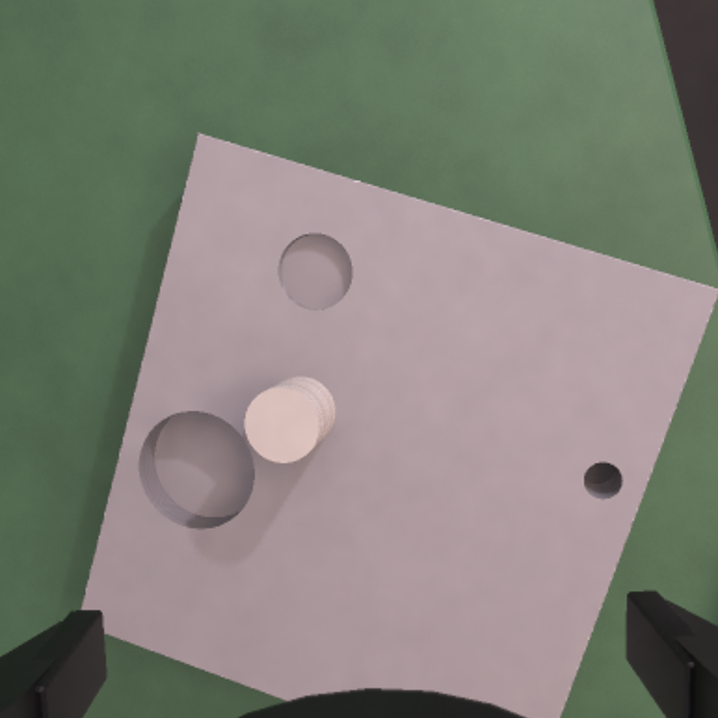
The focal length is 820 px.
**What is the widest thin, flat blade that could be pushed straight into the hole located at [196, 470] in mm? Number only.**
49

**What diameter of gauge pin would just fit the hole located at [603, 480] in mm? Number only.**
14

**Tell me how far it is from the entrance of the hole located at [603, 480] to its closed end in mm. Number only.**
22

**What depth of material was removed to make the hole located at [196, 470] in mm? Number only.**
15

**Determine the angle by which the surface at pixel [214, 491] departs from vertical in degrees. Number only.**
90

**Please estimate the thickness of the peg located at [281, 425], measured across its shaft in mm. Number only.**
27

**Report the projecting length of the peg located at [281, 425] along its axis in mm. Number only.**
29

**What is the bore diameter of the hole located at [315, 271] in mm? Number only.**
29

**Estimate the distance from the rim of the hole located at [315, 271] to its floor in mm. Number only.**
5

